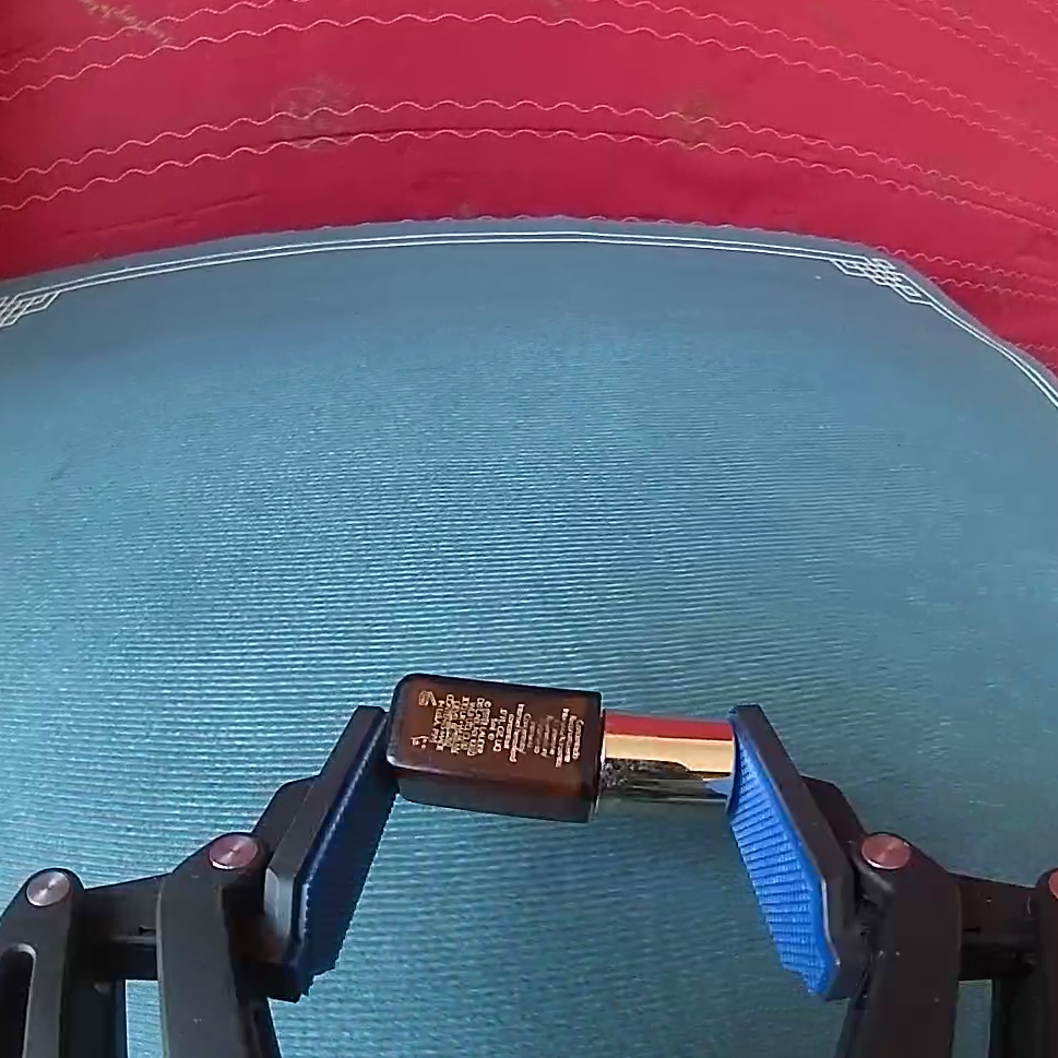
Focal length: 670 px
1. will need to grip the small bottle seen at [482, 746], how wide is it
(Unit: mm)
approximately 22 millimetres
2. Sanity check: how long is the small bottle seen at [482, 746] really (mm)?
approximately 57 millimetres
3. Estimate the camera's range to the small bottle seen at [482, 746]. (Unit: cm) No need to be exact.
approximately 10 centimetres
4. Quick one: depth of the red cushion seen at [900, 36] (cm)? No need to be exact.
approximately 46 centimetres
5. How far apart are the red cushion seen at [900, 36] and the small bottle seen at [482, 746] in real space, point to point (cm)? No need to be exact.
approximately 75 centimetres
